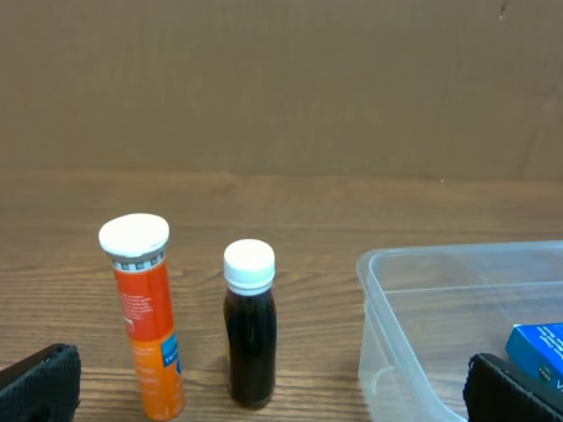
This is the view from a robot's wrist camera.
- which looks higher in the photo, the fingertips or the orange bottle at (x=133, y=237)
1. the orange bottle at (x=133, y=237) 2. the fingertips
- 1.
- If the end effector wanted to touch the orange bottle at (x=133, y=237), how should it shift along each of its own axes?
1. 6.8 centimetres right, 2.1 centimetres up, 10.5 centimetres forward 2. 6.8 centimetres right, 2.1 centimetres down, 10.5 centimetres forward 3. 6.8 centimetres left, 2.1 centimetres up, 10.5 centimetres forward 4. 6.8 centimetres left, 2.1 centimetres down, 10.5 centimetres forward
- 4.
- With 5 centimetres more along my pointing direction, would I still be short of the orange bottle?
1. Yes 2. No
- 1.
